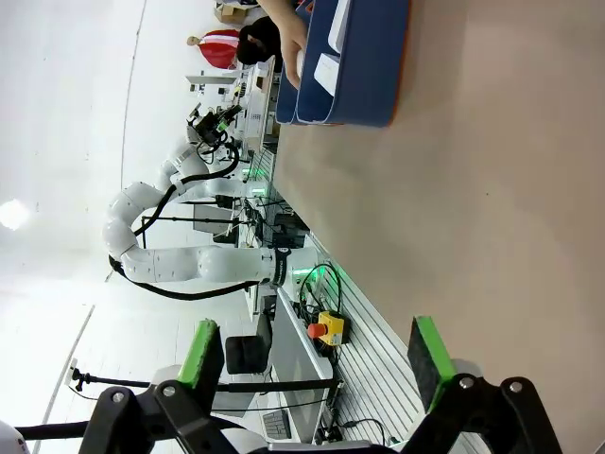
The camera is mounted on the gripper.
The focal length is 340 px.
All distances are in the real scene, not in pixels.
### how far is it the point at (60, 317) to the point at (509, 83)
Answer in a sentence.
The actual distance between the point at (60, 317) and the point at (509, 83) is close to 420.3cm.

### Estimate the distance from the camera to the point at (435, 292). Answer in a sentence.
The image puts the point at (435, 292) at a depth of 36.2cm.

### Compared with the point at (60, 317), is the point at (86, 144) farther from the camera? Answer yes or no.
Yes

